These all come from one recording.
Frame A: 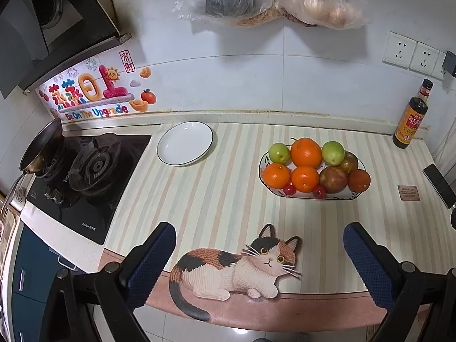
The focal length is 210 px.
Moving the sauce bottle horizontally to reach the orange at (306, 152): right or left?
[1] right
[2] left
2

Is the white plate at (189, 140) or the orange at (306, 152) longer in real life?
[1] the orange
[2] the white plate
2

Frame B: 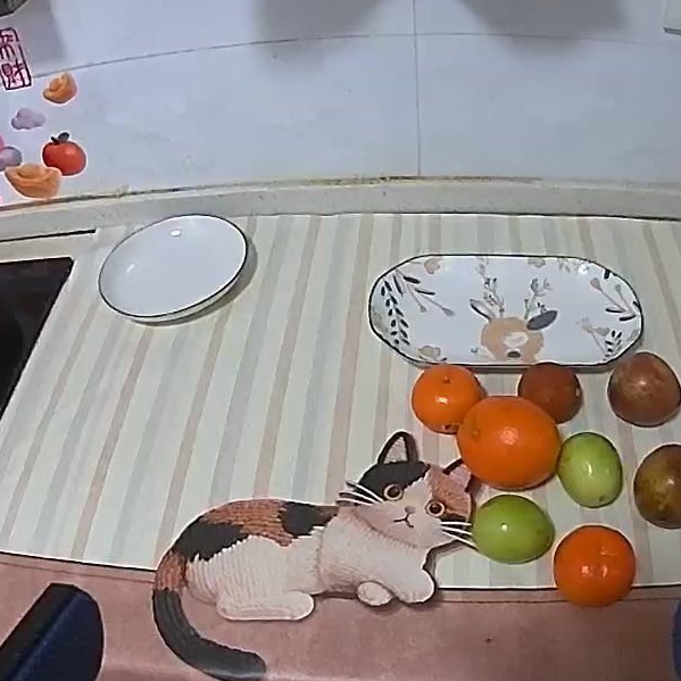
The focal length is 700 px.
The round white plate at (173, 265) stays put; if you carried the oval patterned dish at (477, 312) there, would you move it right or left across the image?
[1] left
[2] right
1

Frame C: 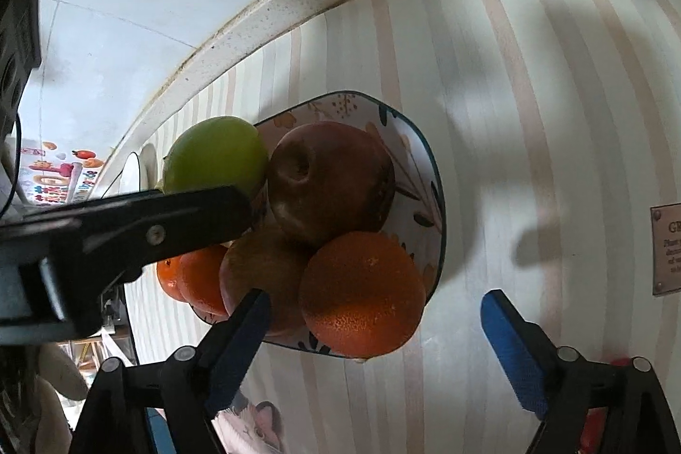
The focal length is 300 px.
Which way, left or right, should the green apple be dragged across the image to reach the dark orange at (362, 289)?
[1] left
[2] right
2

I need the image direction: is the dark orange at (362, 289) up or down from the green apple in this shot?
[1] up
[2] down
2

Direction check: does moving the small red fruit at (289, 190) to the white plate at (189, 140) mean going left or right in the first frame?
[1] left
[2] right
1

